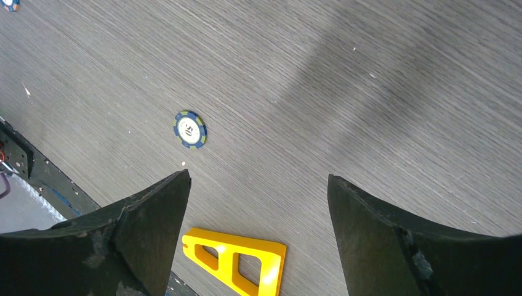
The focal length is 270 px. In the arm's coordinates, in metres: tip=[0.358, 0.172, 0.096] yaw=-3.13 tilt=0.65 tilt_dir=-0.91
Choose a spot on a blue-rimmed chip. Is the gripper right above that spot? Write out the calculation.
Blue-rimmed chip: at (189, 126)
Going straight down, the gripper lands at: (301, 135)
Gap right in the picture ~ -0.114 m
Gap up in the picture ~ -0.007 m (measured in the arm's xy plane; from this camera angle, the point appears above the landing spot)
Picture right, in the arm's axes = (cos(yaw), sin(yaw)) = (cos(-3.13), sin(-3.13)) = (-1.000, -0.012)
Picture up, in the arm's axes = (-sin(yaw), cos(yaw)) = (0.012, -1.000)
Move = gap right * picture right + gap up * picture up = -0.114 * (-1.000, -0.012) + (-0.007) * (0.012, -1.000) = (0.114, 0.008) m
Goal = tip + move = (0.358, 0.172) + (0.114, 0.008) = (0.472, 0.180) m
Length of the move = sqrt(0.114**2 + 0.008**2) = 0.114 m
Lined up (within 0.02 m)? 0.114 >= 0.02, so no
